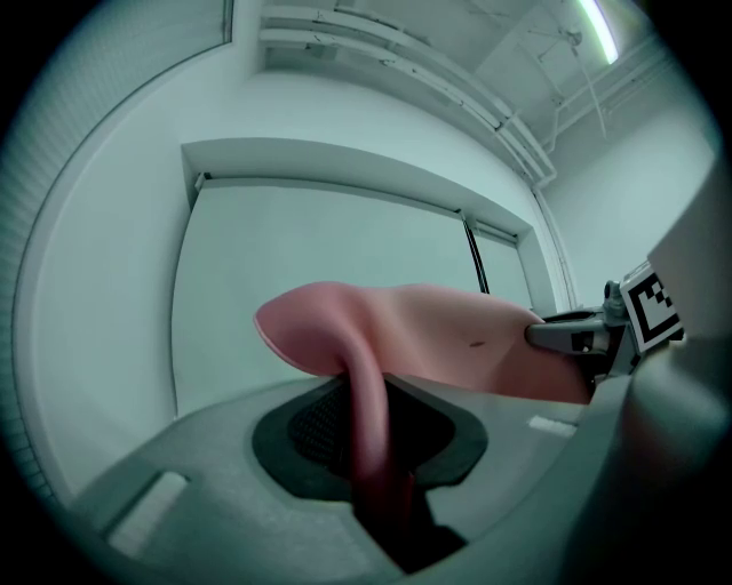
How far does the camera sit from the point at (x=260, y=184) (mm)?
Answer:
Looks like 525 millimetres.
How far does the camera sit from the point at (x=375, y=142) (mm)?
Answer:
Looks like 576 millimetres.
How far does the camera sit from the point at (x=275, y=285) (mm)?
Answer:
Looks like 478 millimetres.
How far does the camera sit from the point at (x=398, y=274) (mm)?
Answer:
Looks like 631 millimetres.
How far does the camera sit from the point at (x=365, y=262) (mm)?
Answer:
Looks like 596 millimetres.
